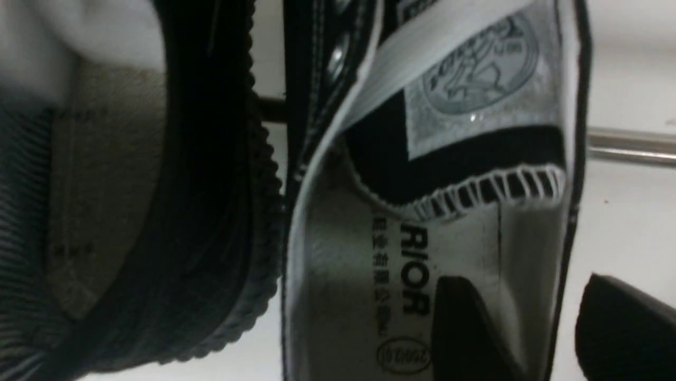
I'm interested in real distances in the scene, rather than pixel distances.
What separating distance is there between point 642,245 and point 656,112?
0.222ft

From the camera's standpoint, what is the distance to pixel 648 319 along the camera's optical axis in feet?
0.32

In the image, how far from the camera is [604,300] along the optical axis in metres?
0.10

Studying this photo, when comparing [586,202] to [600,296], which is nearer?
[600,296]

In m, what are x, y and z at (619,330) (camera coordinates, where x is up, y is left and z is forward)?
(-0.027, -0.057, 0.098)

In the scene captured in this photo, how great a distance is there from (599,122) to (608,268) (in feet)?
0.24

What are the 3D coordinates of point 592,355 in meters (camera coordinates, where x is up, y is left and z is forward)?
(-0.035, -0.056, 0.107)

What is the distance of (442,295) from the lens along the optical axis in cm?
10.6

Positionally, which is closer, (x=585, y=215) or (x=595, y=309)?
(x=595, y=309)

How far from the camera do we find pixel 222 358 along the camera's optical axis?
0.817 feet

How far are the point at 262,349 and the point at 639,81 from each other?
9.35 inches

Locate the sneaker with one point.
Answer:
[370,264]

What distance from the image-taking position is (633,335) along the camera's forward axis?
0.311 feet

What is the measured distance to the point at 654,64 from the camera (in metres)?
0.25

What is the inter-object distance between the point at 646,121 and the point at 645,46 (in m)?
0.04

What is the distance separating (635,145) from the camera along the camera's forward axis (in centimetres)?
23.7

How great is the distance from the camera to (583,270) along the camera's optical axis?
23.8 cm
